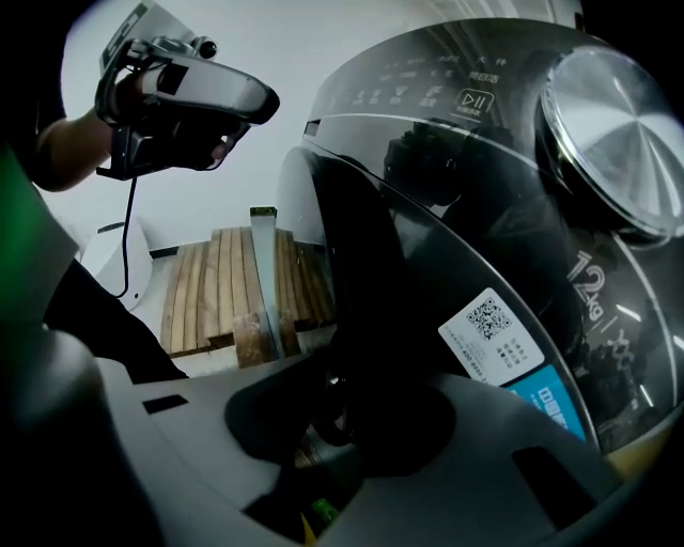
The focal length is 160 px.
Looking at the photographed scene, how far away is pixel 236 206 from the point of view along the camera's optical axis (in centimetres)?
113.5

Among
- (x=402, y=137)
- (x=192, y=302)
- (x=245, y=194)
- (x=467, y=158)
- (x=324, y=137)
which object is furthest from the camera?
(x=245, y=194)

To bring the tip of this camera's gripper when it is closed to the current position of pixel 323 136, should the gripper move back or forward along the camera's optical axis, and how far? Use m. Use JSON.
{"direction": "forward", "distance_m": 0.068}

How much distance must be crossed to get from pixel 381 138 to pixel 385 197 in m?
0.04

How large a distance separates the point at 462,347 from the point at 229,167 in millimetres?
1496

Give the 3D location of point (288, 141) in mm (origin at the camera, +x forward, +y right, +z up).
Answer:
(992, -420, 1026)

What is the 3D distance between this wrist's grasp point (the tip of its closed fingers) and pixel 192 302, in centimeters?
109.9

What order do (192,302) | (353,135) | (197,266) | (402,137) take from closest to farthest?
(402,137) → (353,135) → (192,302) → (197,266)

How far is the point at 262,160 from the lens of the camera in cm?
100.9

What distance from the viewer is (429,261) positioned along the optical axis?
7.6 centimetres

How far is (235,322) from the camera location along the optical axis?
0.65m

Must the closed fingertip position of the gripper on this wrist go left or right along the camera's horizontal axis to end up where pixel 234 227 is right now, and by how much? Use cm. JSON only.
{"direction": "left", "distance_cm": 93.5}

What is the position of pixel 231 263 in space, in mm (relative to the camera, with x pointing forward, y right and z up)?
(970, -758, 82)

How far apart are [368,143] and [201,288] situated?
46.47 inches

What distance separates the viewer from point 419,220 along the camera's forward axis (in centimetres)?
7.8

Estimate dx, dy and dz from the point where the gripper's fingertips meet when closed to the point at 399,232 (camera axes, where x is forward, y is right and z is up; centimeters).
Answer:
(-1.5, 4.0, 7.9)

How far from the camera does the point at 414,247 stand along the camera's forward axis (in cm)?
8.3

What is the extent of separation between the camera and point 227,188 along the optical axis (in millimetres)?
1004

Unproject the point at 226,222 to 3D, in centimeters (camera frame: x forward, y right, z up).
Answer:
(117.1, -100.0, 45.1)

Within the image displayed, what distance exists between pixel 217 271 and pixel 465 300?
3.939 ft

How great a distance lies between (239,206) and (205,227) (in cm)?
35.1

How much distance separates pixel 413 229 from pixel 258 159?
142.0 centimetres

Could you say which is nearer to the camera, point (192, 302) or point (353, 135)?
point (353, 135)

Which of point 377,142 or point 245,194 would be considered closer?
point 377,142

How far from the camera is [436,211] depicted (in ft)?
0.22

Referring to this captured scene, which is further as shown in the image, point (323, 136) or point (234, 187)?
point (234, 187)

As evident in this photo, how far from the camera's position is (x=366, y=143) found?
0.10 metres
